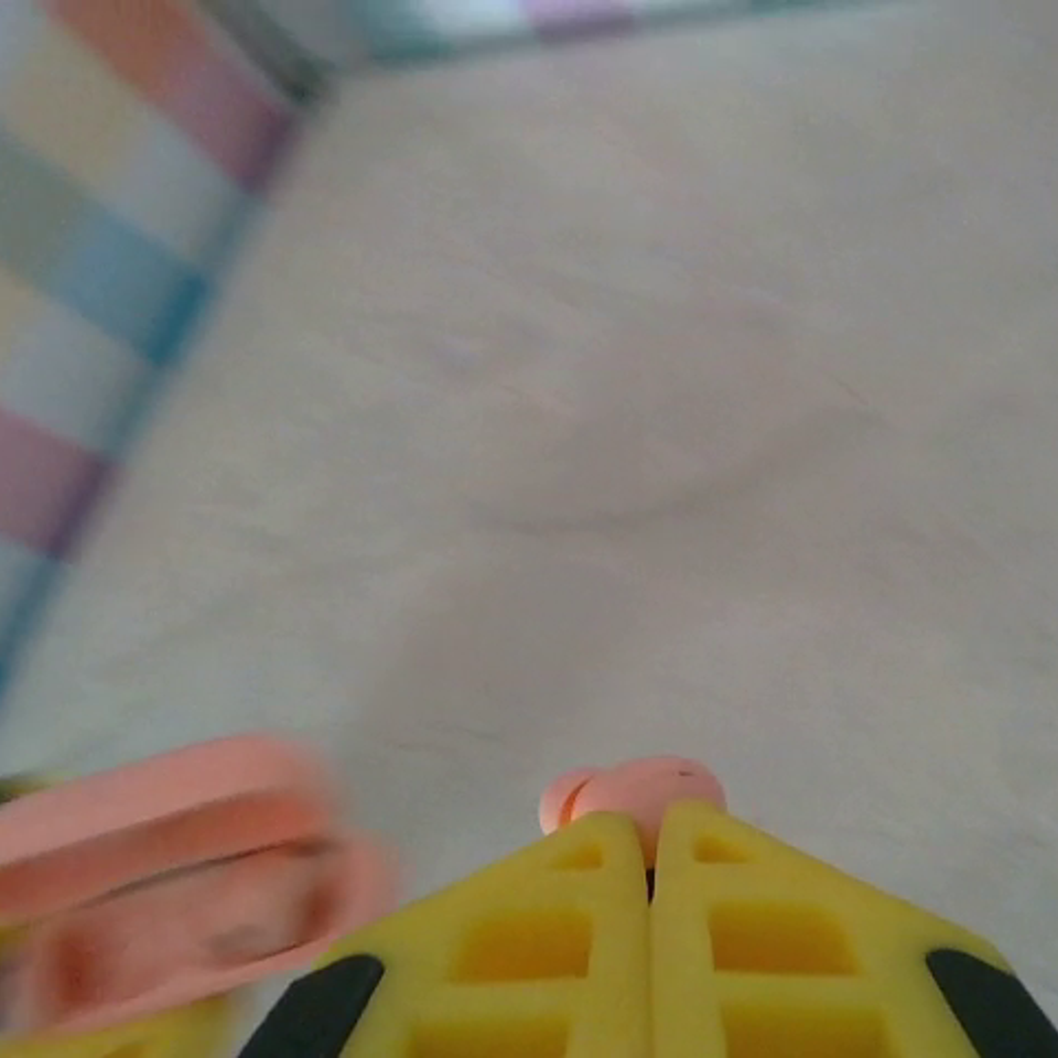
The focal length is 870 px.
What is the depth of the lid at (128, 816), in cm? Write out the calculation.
Actual span ≈ 1.8 cm
Edges: (115, 770), (146, 878)
Apparent span = √((146 − 115)² + (878 − 770)²) = 112 px
Distance = focal length × actual span / apparent span = 870 × 1.8 / 112 = 14.0 cm
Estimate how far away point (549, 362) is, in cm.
48.9
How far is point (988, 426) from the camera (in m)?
0.366
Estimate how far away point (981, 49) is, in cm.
44.7
